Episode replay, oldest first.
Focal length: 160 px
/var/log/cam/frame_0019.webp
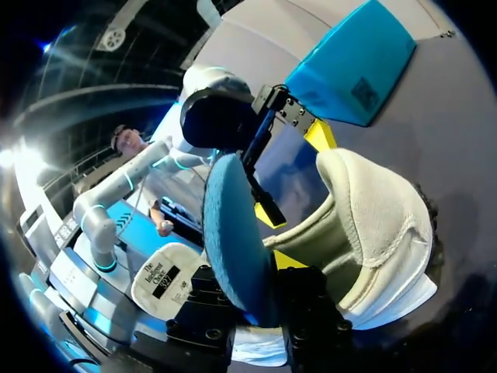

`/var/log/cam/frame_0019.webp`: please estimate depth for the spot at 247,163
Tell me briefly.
It's roughly 8.4 in from the lens.
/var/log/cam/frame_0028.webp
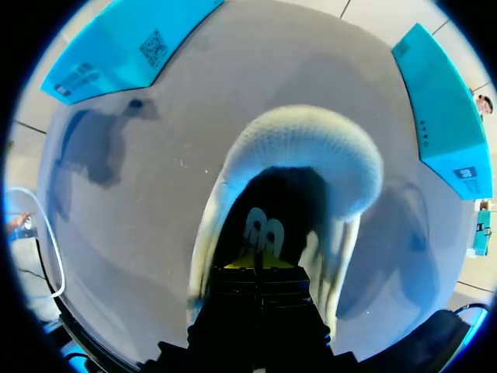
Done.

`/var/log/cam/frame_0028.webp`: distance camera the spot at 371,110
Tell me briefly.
Looks like 6.3 in.
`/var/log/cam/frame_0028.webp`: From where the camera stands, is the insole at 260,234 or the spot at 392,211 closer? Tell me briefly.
The insole at 260,234 is nearer the lens.
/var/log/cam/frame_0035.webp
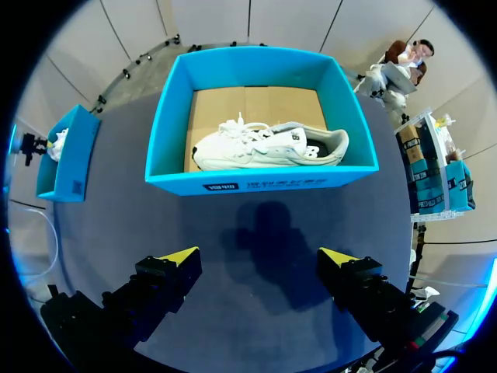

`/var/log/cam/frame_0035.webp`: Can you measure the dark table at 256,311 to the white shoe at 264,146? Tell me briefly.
About 13.6 in.
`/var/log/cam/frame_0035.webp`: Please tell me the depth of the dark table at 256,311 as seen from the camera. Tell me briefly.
It's about 11.7 in away.
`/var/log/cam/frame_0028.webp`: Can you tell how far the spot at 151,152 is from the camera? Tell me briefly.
The depth is 5.7 in.
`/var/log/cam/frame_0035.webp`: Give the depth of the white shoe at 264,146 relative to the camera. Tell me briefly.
I'd say 9.9 in.
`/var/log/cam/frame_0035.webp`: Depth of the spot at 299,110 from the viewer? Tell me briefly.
The camera is 15.1 in from the spot at 299,110.
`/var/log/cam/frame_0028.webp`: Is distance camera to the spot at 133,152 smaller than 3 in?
No.
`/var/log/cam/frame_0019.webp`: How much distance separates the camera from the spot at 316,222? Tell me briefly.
4.0 in, roughly.
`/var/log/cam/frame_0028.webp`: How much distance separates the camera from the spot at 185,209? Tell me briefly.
The camera is 5.7 in from the spot at 185,209.
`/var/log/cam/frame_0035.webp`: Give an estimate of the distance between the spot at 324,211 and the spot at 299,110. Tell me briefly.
~10.4 in
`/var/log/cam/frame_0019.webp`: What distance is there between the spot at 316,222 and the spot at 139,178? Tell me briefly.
Roughly 25.6 in.
